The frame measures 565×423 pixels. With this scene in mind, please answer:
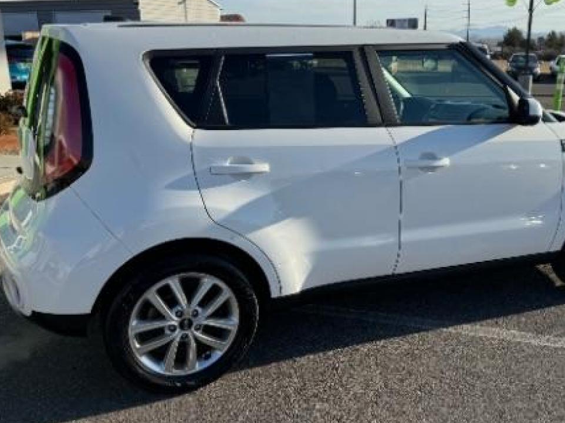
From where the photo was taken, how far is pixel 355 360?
3.28m

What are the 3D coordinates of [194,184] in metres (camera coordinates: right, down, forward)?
(-0.40, -0.12, 2.81)

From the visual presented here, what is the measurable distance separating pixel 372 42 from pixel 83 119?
1.54m

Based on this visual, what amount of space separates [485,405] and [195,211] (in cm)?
165

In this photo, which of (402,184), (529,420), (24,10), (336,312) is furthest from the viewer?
(24,10)

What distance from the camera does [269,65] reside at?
10.00 ft

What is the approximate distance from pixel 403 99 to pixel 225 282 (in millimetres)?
1422

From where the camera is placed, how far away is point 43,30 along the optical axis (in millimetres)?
3341

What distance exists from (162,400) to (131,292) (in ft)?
1.91

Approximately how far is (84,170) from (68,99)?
0.34 m

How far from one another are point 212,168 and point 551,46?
226 feet

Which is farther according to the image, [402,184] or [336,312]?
[336,312]

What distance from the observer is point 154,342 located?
297cm

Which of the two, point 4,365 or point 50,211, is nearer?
point 50,211

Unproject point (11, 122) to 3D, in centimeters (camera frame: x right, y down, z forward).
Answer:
(-447, -149, 1035)

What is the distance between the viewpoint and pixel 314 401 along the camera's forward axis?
9.59 ft

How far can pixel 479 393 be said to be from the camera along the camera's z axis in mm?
2907

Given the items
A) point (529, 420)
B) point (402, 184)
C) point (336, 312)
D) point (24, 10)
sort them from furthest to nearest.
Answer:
1. point (24, 10)
2. point (336, 312)
3. point (402, 184)
4. point (529, 420)

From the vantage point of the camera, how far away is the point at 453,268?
3492 mm

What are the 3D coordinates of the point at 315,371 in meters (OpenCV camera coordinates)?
(0.18, 0.85, 3.19)

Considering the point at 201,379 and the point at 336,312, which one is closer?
the point at 201,379

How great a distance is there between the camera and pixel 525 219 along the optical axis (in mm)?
3537

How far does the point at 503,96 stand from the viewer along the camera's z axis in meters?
3.46
